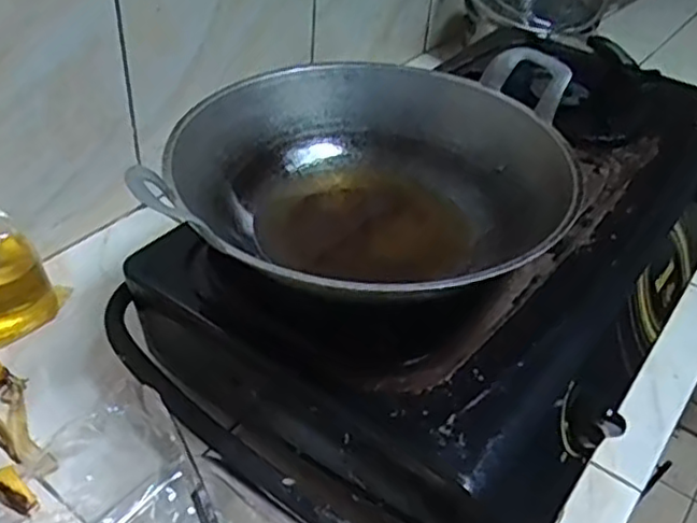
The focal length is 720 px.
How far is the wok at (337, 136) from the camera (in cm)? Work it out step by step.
Edges: (123, 179), (582, 179)
Actual size: about 35.6 cm
Size in pixels = 582 - 123 = 459 px
Distance from the camera = focal length * actual size / size in pixels = 720 * 35.6 / 459 = 55.8 cm
